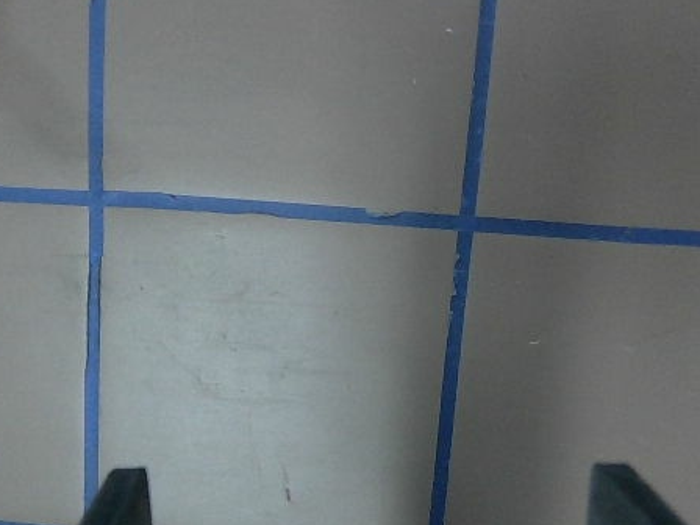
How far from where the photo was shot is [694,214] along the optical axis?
46.8cm

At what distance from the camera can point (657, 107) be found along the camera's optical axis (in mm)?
462

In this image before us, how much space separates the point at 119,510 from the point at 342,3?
39.2 cm

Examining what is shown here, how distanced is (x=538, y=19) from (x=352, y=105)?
0.12 m

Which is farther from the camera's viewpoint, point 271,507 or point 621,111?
point 271,507

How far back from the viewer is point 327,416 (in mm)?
485

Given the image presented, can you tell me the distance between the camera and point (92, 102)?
46.4 centimetres

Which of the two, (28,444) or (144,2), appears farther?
(28,444)

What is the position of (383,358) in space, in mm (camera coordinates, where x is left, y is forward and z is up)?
(-22, 481, -63)

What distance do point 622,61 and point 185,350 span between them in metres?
0.33

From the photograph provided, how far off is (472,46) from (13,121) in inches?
11.57

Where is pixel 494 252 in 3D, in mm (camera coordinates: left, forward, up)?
(-92, 472, 6)

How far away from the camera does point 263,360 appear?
18.96 inches

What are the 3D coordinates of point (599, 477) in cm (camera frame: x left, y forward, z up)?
(-4.7, 13.9, -4.1)

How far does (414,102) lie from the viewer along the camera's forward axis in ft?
1.52

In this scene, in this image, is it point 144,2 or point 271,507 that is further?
point 271,507

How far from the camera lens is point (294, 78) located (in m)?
0.46

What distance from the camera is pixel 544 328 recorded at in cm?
47.7

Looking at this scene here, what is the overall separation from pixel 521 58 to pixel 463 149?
0.209ft

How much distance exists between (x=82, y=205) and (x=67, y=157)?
3.2 cm

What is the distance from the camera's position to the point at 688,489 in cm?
48.8
